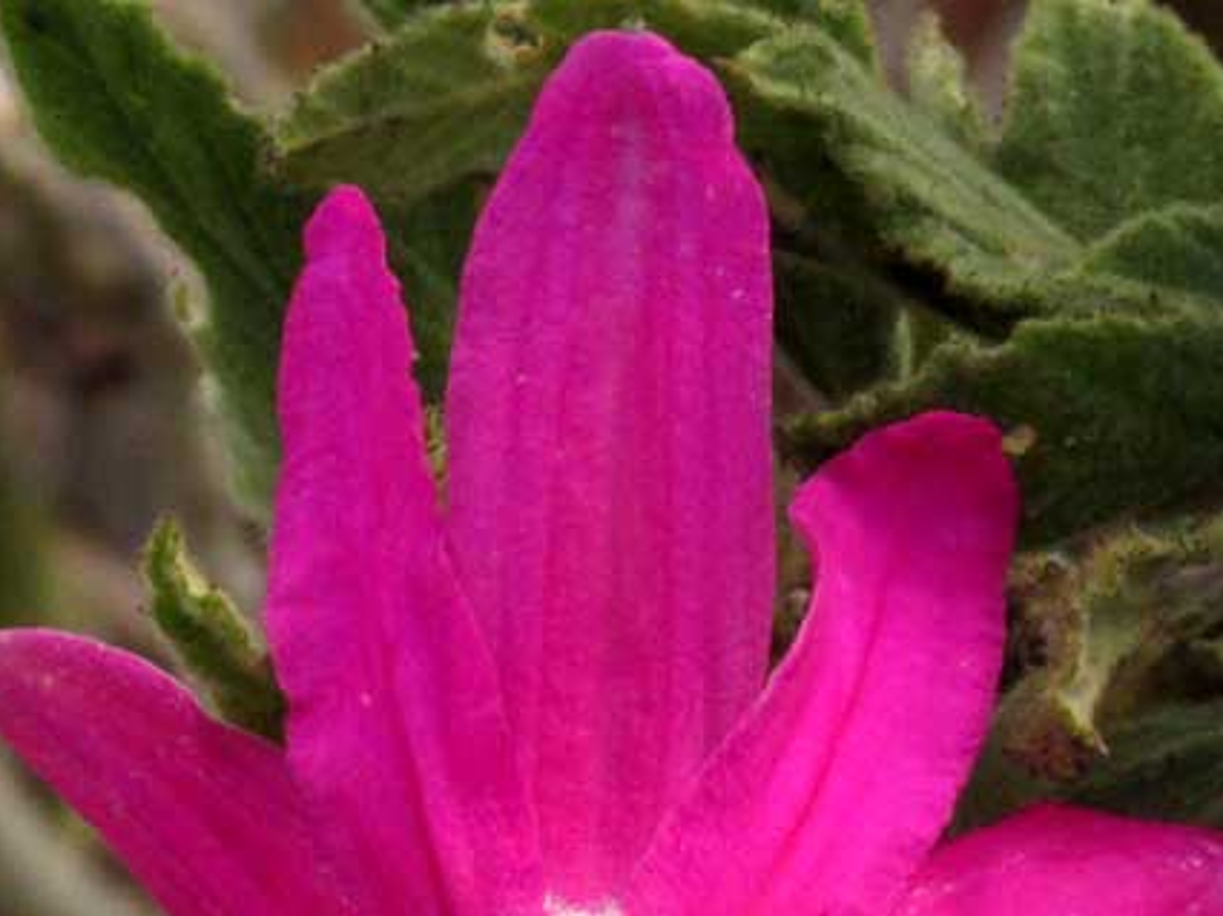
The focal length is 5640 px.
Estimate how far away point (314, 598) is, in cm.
28.9
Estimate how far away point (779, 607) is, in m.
0.306
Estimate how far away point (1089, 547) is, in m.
0.300
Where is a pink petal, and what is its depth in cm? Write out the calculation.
Pixel: (621, 446)
Edge pixels: (612, 894), (621, 33)
Span in pixels = √((621 - 612)² + (894 - 33)²) = 861 px
True span ≈ 4.5 cm
Distance = focal length × true span / span in pixels = 5640 × 4.5 / 861 = 29.5 cm
